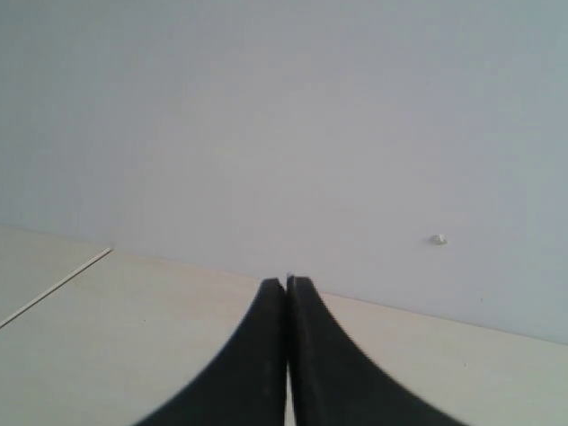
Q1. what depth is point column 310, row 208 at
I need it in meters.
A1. Its depth is about 0.691 meters.

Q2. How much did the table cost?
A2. I can't tell the table's price from a photo.

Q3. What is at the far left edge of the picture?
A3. A thin, pale strip or rod

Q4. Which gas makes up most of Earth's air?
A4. Nitrogen

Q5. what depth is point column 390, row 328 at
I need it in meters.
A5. Looks like 0.667 meters.

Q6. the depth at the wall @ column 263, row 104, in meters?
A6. It's about 0.645 meters away.

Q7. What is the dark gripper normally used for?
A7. It is used for grasping and picking up objects.

